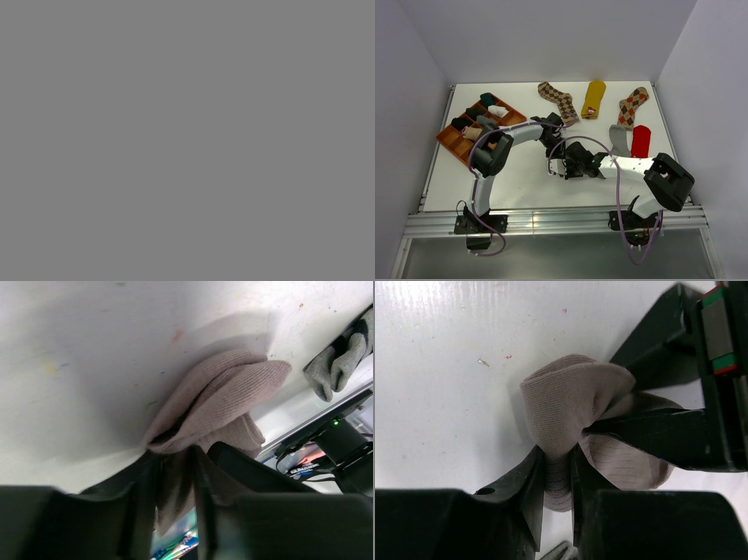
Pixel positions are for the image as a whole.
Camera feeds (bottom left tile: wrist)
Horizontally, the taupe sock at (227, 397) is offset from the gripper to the right.
